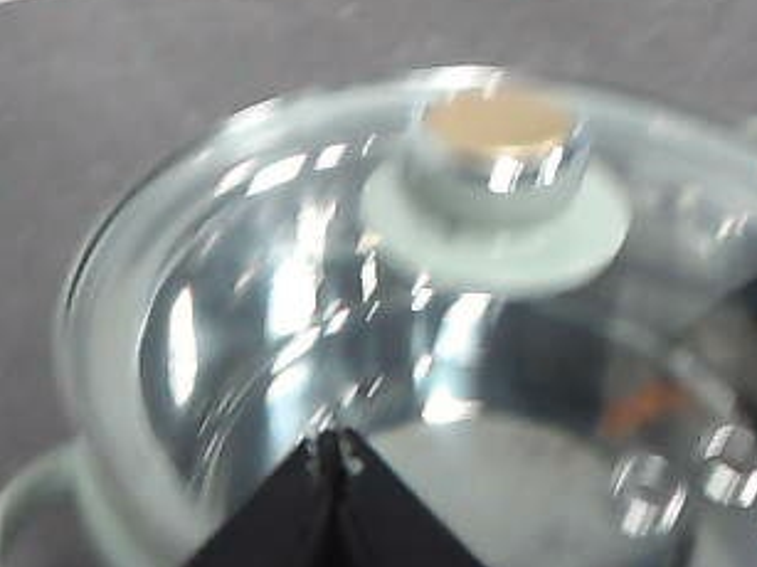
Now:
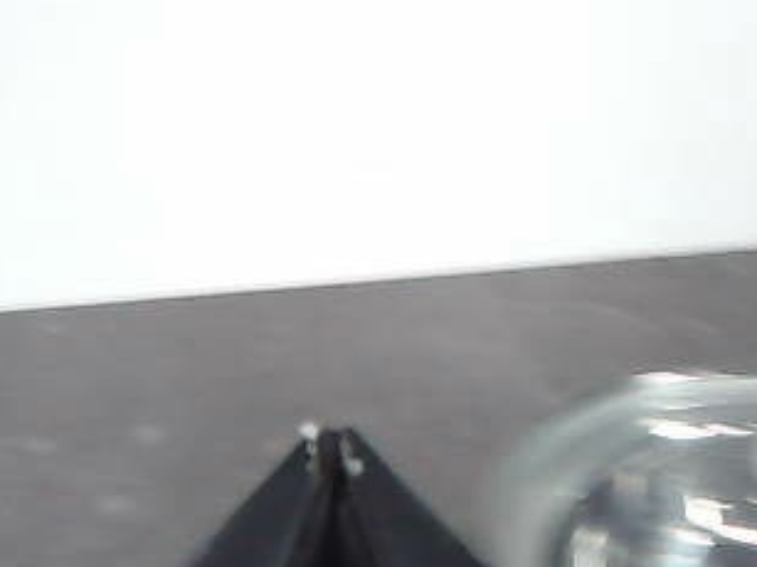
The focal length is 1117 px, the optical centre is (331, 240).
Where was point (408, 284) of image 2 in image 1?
[22, 6]
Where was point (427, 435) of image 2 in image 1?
[56, 184]
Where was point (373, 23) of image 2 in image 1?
out of view
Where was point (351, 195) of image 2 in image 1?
out of view
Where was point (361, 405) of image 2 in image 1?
out of view
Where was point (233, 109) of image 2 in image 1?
out of view
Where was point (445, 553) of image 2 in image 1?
on the gripper
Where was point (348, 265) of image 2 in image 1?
out of view
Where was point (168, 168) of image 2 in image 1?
out of view
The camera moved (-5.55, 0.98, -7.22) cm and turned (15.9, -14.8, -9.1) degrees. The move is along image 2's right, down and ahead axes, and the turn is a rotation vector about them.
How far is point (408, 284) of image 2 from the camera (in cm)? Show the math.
In image 1: (22, 6)
Lens distortion: small
Corrected for the turn = (22, 6) rotated by (-15.9, 14.8, 9.1) degrees = (336, 301)
Shift in x = 336 - 408 = -72 px
Pixels from centre = 336 - 331 = 5 px
Depth = (focal length * move right - pixels from centre * move ahead) / shift = (1117 * (-5.55) - 5 * (-7.22)) / (-72) = (-6199.35 - (-36.1)) / (-72) = -6163.25 / (-72) = 85.6 cm
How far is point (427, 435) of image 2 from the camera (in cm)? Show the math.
In image 1: (56, 184)
Lens distortion: small
Corrected for the turn = (56, 184) rotated by (-15.9, 14.8, 9.1) degrees = (335, 476)
Shift in x = 335 - 427 = -92 px
Pixels from centre = 335 - 331 = 4 px
Depth = (focal length * move right - pixels from centre * move ahead) / shift = (1117 * (-5.55) - 4 * (-7.22)) / (-92) = (-6199.35 - (-28.88)) / (-92) = -6170.47 / (-92) = 67.1 cm
